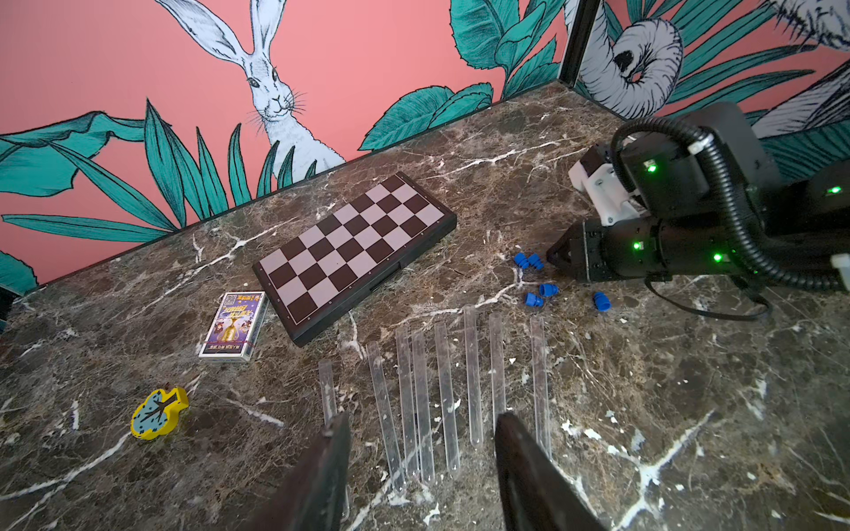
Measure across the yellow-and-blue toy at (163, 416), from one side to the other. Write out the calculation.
Physical size: about 5.0 cm
Opposite edges: (144, 400), (175, 427)
Size in pixels = sqrt((175 - 144)^2 + (427 - 400)^2) = 41 px
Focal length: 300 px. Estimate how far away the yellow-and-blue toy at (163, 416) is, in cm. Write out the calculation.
Depth = focal length * physical size / size in pixels = 300 * 5.0 / 41 = 36.6 cm
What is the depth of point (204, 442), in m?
0.337
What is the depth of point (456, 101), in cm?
67.3
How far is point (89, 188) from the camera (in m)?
0.460
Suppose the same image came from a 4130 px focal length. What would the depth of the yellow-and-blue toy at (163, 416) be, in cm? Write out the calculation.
Depth = focal length * physical size / size in pixels = 4130 * 5.0 / 41 = 503.7 cm
